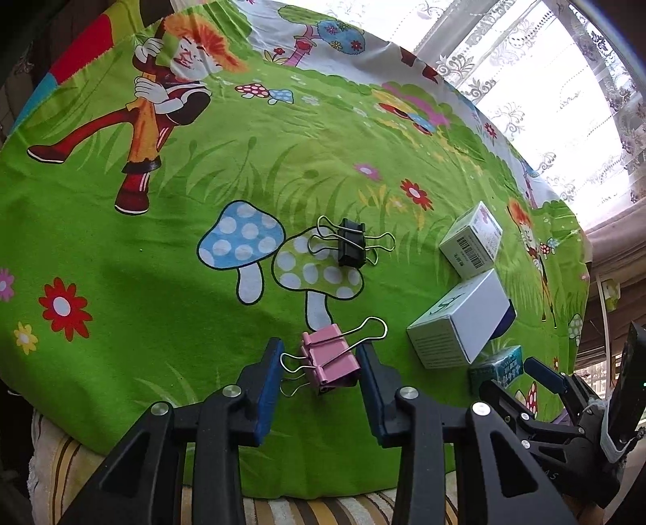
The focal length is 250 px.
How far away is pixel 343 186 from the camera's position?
0.18 metres

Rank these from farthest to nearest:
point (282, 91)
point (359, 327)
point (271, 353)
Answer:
1. point (282, 91)
2. point (359, 327)
3. point (271, 353)

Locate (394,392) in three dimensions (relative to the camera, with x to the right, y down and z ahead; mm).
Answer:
(27, 40, 79)

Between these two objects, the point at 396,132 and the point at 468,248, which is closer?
the point at 468,248

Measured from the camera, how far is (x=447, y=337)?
0.435ft

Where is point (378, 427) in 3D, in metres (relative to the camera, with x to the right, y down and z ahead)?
(0.019, 0.047, 0.068)

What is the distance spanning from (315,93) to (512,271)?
0.33m

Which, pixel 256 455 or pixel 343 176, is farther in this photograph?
pixel 343 176

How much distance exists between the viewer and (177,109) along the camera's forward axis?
154 mm

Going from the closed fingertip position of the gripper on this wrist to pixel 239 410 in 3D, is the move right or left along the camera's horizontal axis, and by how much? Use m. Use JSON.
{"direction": "left", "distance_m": 0.025}

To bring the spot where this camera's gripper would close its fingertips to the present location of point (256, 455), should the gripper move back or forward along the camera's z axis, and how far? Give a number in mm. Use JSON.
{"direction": "back", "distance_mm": 27}

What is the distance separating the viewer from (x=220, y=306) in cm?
12.2

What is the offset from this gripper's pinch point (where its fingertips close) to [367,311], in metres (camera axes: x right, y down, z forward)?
(0.031, -0.014, 0.025)

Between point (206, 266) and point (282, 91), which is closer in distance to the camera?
point (206, 266)

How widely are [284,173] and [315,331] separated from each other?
0.375ft

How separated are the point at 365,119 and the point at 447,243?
17.3 cm

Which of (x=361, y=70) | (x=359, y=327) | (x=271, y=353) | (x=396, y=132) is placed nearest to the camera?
(x=271, y=353)

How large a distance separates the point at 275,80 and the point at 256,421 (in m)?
0.32

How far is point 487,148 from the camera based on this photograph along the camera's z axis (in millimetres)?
385

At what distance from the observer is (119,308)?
0.10m

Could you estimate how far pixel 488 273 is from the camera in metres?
0.16

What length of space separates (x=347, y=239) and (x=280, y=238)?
0.135ft

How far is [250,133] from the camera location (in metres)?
0.17

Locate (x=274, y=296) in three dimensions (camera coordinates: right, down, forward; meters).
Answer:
(-0.024, 0.010, 0.136)

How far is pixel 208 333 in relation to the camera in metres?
0.12

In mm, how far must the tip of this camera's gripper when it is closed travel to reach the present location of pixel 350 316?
30

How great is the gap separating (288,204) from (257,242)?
3.7 cm
